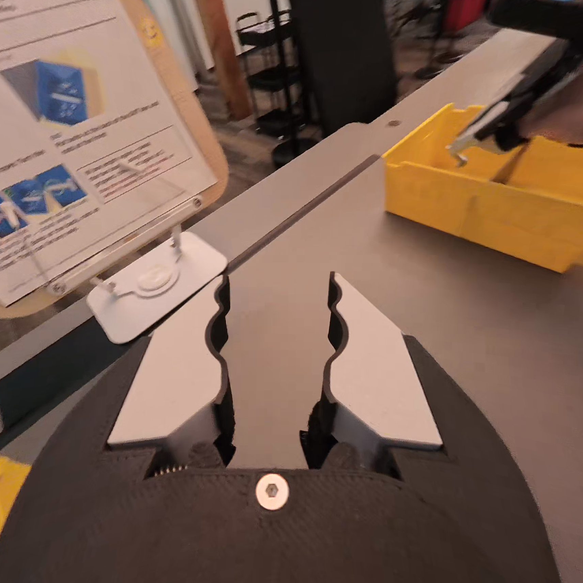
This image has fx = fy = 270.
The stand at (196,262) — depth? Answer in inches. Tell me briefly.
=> Close to 19.6 inches.
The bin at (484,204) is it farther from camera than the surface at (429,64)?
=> No.
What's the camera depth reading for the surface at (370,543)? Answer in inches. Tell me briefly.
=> Somewhere near 1.7 inches.
